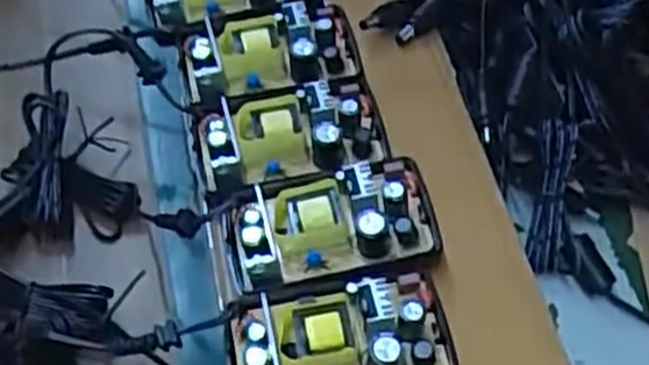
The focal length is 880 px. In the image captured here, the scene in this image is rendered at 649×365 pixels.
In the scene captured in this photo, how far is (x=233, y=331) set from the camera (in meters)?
0.319

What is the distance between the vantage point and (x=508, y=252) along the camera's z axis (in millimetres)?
347

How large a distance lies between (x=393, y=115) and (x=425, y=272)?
9.6 cm

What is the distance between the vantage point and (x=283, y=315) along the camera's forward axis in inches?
12.60

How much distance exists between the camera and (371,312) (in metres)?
0.310

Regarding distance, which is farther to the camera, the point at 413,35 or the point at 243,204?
the point at 413,35

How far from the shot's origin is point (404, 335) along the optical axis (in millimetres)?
314

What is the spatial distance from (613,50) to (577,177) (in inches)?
2.40

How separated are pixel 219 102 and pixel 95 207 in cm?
9.1

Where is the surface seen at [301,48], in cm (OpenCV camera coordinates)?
(-1.0, -5.8, 38.0)

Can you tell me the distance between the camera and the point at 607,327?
0.391m

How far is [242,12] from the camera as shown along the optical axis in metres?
0.406

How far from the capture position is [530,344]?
0.328 metres

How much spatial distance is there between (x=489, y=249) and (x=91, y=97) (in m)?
0.240

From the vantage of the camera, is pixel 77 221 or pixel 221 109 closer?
pixel 221 109

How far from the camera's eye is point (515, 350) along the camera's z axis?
0.327 m

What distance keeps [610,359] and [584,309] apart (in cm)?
2.5

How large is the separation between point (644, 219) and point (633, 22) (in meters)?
0.095

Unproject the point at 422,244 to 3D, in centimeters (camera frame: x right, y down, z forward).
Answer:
(3.8, 2.4, 34.0)

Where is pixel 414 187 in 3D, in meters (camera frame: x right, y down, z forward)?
(0.036, 0.002, 0.350)

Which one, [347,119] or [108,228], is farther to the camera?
[108,228]
